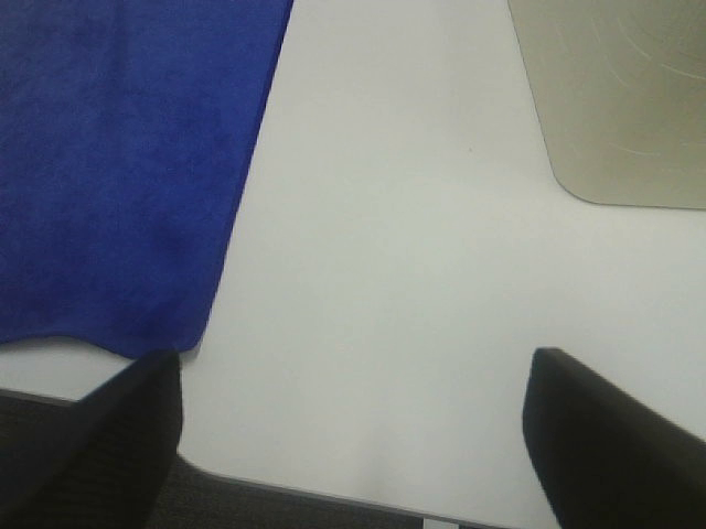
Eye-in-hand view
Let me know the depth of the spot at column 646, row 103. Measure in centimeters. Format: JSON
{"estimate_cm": 33.4}
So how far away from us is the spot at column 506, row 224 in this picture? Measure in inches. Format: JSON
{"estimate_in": 15.8}
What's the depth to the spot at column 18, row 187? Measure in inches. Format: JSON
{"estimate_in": 15.0}
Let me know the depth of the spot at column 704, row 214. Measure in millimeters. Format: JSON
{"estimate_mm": 419}
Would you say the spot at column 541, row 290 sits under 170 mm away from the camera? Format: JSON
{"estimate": false}
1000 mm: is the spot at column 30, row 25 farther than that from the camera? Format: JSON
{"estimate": false}
